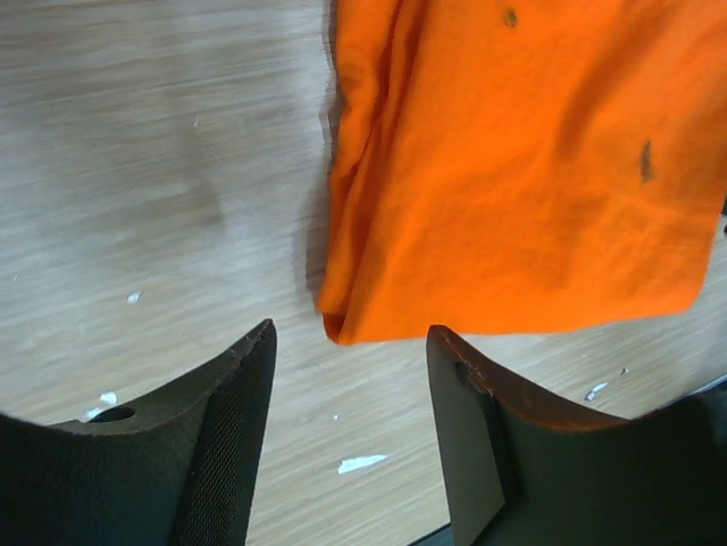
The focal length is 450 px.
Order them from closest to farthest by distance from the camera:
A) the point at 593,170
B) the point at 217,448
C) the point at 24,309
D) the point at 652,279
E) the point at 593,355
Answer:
the point at 217,448
the point at 24,309
the point at 593,170
the point at 652,279
the point at 593,355

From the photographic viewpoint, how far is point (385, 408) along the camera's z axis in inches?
10.86

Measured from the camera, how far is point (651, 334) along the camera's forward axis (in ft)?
1.247

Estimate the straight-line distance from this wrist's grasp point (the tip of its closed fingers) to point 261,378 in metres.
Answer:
0.038

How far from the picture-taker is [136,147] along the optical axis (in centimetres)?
15.0

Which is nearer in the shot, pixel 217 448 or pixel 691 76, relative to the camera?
pixel 217 448

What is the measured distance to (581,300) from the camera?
0.751 feet

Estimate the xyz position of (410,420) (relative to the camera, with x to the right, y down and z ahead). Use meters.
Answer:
(0.030, 0.095, 0.293)

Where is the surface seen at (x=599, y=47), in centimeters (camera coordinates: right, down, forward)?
(9.9, -9.7, 18.7)

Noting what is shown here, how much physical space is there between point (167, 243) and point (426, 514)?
31.4 centimetres

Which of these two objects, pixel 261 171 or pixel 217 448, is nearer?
pixel 217 448

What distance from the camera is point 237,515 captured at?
9.7 centimetres

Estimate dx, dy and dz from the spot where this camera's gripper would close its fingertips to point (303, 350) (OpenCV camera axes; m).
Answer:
(-0.027, 0.020, 0.076)

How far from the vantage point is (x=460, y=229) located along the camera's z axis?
0.633 ft

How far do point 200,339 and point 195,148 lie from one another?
8.4cm

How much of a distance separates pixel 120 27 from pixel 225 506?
13.7cm

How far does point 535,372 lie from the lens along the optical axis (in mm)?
329

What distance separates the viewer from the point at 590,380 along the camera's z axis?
0.373 meters

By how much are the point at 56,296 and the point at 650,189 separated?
10.71 inches

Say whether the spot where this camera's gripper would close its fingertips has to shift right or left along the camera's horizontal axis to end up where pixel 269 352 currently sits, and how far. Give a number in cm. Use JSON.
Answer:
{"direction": "left", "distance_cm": 2.5}

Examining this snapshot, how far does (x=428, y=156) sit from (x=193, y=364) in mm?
137

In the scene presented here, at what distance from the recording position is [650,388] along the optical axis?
0.435 metres

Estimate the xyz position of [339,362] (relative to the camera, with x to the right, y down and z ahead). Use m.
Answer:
(-0.014, 0.046, 0.239)

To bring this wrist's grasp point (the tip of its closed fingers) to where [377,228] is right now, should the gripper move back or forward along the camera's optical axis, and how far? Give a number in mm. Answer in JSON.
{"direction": "forward", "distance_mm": 28}

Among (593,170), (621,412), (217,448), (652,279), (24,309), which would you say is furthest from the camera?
(621,412)

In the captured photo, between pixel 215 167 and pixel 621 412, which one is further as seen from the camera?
pixel 621 412

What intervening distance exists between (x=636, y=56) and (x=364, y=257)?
0.150 metres
